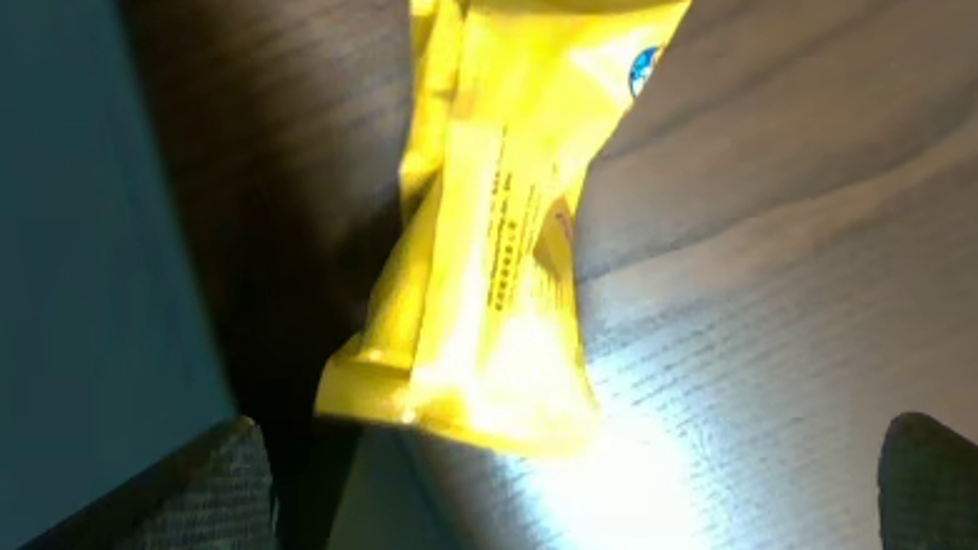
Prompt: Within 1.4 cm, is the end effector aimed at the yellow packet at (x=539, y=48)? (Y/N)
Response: N

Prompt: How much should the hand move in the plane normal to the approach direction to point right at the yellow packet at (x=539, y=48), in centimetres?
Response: left: 0.5 cm, up: 2.9 cm

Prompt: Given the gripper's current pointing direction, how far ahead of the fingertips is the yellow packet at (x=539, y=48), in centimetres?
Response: 8.5 cm

